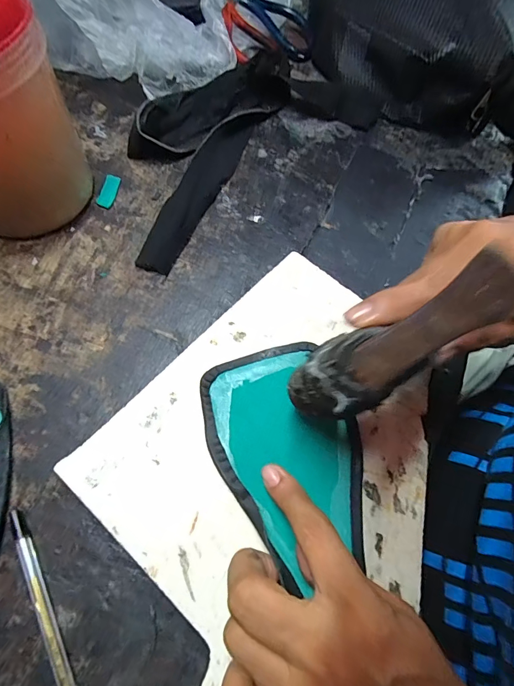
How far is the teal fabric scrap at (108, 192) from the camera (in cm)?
33.1
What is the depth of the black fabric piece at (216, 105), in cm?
36.5
